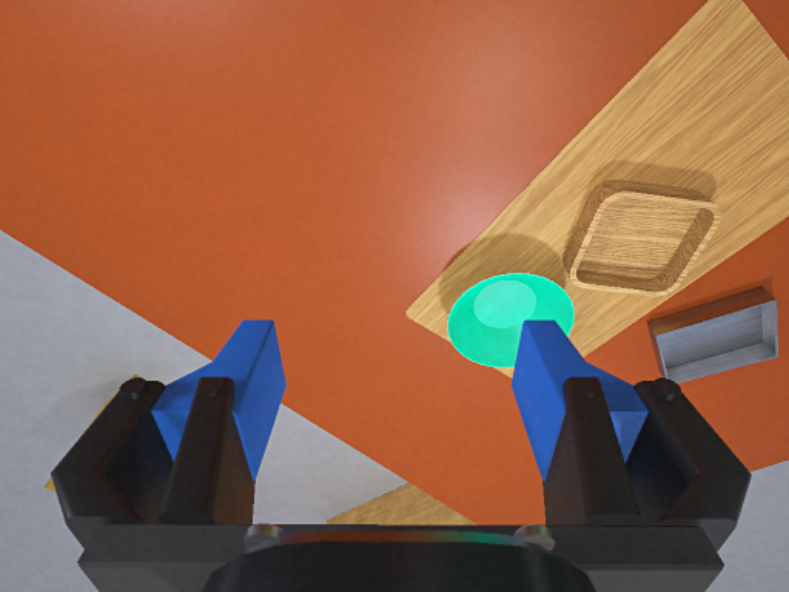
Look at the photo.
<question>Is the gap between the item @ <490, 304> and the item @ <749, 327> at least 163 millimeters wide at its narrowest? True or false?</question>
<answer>false</answer>
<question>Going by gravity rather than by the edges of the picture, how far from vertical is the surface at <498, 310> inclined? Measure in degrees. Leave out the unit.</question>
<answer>90</answer>
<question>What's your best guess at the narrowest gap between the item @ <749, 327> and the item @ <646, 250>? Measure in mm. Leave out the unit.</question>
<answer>56</answer>
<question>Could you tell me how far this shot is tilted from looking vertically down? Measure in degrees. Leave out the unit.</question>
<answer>37</answer>
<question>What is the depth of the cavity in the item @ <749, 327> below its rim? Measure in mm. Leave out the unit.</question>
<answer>21</answer>
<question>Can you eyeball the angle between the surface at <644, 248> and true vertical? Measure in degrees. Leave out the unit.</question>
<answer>90</answer>
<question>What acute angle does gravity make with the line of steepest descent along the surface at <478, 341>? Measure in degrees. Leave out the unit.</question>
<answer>43</answer>
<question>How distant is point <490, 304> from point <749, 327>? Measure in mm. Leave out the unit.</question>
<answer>284</answer>
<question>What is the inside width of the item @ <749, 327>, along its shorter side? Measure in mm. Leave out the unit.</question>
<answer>83</answer>
